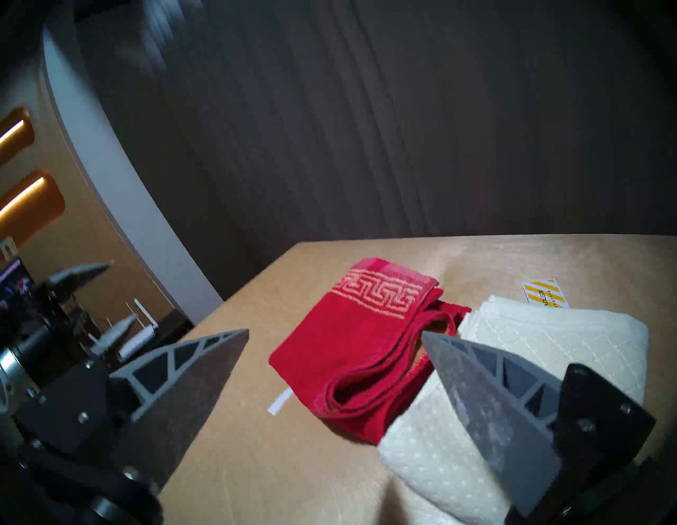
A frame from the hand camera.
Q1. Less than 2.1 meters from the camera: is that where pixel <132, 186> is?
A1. Yes

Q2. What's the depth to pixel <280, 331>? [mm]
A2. 410 millimeters

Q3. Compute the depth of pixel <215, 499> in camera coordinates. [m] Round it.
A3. 0.21 meters

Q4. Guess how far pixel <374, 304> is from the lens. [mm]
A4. 291 millimeters

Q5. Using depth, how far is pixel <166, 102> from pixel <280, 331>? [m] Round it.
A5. 2.33 meters

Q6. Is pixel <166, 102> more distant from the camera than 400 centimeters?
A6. No

